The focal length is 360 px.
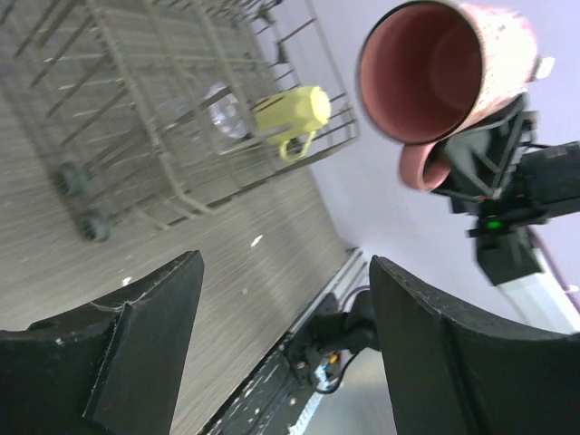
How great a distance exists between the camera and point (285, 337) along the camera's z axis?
0.567 meters

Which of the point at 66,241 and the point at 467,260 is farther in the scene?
the point at 467,260

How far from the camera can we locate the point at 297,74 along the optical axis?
819mm

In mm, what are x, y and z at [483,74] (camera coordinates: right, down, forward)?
(111, -82, 201)

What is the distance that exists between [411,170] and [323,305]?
1.513 ft

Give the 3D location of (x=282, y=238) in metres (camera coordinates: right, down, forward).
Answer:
(-0.014, 0.036, 0.640)

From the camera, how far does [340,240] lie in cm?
82.1

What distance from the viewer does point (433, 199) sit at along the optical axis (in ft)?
2.551

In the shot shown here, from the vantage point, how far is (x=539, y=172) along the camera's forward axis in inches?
13.94

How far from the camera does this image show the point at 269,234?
61.4cm

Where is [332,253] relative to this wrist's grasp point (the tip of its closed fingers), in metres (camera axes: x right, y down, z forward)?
(0.093, 0.058, 0.621)

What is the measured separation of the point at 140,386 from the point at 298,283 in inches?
21.92

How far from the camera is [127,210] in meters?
0.409

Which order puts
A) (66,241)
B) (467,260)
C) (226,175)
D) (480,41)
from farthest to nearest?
(467,260) > (226,175) > (66,241) > (480,41)

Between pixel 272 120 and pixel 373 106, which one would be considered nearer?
pixel 373 106

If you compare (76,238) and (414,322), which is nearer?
(414,322)

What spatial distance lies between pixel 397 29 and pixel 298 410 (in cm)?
51.6

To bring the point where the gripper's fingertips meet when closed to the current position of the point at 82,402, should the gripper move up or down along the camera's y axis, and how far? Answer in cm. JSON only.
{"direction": "down", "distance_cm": 1.8}

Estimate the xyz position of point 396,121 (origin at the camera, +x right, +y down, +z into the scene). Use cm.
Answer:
(7.6, -6.9, 25.3)

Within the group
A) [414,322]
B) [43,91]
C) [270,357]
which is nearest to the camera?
[414,322]

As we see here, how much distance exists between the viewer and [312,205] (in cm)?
76.1

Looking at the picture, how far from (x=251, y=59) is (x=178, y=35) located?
180mm

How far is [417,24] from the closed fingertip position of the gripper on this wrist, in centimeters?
18.8

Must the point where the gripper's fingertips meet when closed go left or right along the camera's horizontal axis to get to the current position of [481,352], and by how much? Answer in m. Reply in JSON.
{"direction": "right", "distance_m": 0.037}

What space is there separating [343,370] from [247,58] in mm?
634

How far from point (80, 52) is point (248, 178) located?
0.964 ft

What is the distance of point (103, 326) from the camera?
0.072m
